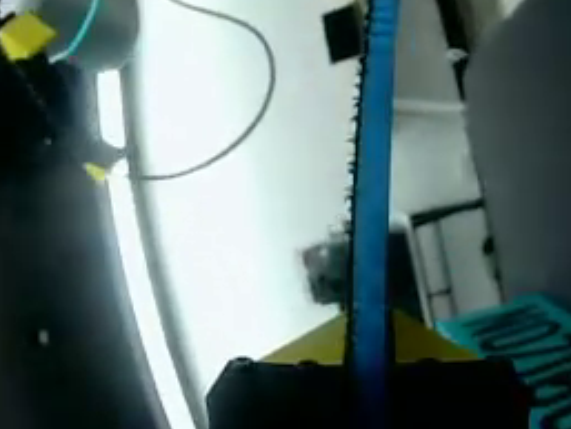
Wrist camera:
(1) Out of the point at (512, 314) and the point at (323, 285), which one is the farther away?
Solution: The point at (323, 285).
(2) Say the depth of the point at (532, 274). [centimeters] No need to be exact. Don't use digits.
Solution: Sixty-two centimetres.
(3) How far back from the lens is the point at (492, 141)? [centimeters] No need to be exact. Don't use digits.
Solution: Sixty-eight centimetres.
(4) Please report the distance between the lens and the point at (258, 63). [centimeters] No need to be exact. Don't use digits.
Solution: Three hundred eight centimetres.
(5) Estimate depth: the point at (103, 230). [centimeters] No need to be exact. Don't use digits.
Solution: Three hundred sixteen centimetres.
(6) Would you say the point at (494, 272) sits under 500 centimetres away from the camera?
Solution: Yes.
